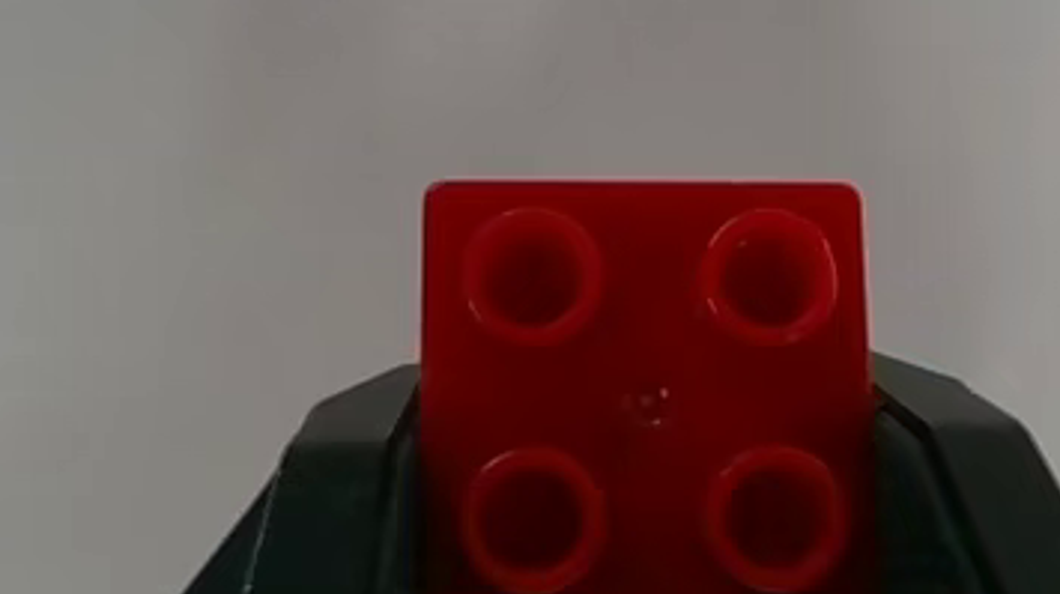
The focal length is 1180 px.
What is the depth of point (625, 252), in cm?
8.4
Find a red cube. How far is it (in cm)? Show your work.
Position in the image: (643, 425)
Edges: (421, 409), (869, 403)
Span in pixels = sqrt((869 - 421)**2 + (409 - 403)**2) = 448 px
True span ~ 3.1 cm
Depth = focal length * true span / span in pixels = 1180 * 3.1 / 448 = 8.2 cm
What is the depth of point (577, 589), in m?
0.080
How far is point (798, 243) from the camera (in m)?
0.083
